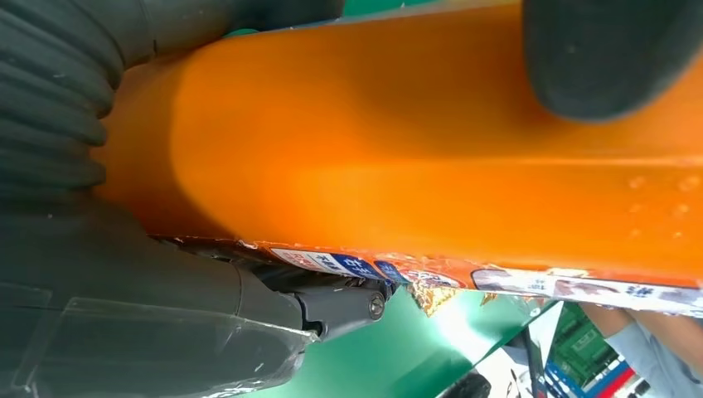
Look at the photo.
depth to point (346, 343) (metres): 0.42
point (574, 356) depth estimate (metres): 2.09
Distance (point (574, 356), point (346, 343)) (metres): 2.26
